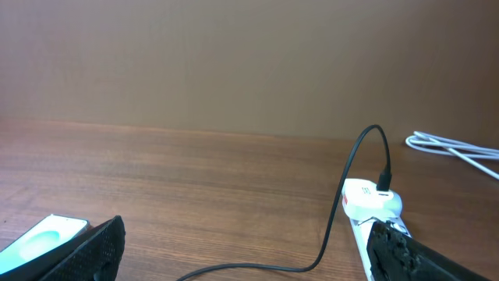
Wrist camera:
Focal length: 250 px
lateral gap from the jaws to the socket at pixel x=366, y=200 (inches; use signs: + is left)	-6.1
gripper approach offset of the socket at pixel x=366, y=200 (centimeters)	19.6
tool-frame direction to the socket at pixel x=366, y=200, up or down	down
